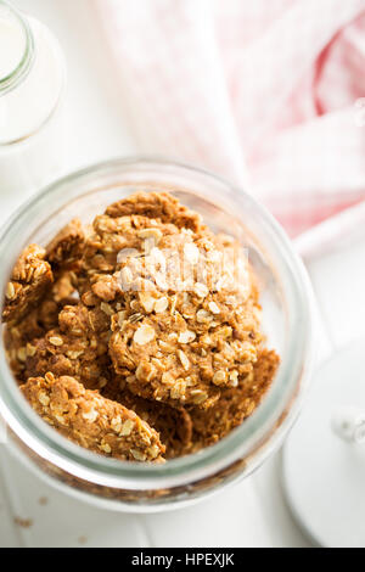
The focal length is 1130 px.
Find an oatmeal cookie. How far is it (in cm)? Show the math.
Position in the image: (93, 419)
Edges: (23, 385), (162, 456)
Apparent size = sqrt((162 - 23)^2 + (456 - 385)^2) = 156 px
Physical size: about 5.8 cm
Distance = focal length * physical size / apparent size = 1130 * 5.8 / 156 = 42.0 cm
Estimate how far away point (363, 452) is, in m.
0.532
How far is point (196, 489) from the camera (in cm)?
43.1
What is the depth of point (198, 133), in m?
0.530
